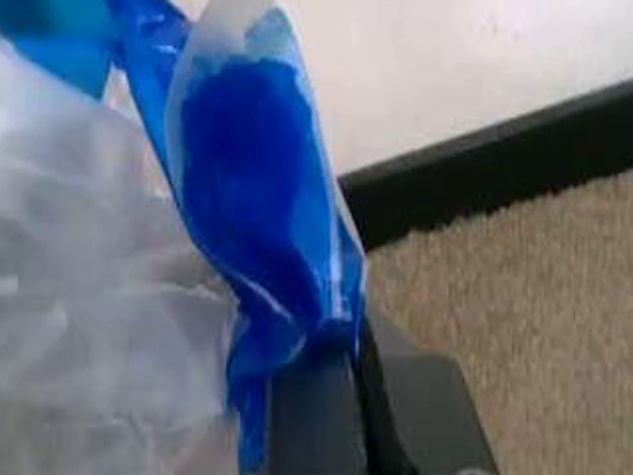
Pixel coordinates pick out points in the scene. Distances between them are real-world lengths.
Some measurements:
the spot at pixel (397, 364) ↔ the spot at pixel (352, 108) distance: 305 mm
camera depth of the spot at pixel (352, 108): 410 mm
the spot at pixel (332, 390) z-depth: 110 mm
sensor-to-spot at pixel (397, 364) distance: 114 mm
